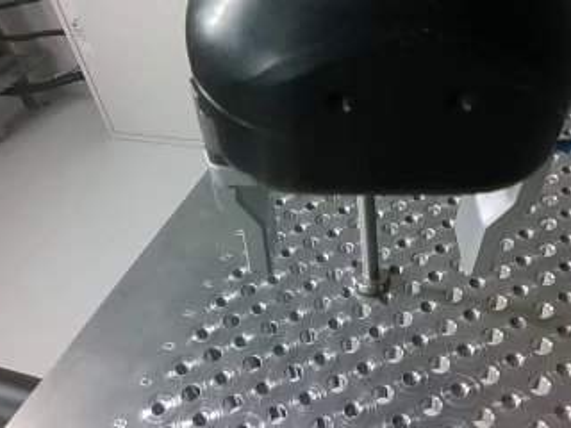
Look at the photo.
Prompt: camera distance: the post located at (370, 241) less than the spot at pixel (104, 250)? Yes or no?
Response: yes

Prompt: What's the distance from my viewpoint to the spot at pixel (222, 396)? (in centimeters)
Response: Looks like 23.4 cm.

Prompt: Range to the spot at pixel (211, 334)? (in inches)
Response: Somewhere near 10.3 in.

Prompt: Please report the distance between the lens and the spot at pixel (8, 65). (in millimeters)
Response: That's 1910 mm.

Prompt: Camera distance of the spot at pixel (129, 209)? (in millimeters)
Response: It's about 1515 mm away.

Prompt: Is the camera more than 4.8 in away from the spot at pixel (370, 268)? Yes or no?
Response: yes

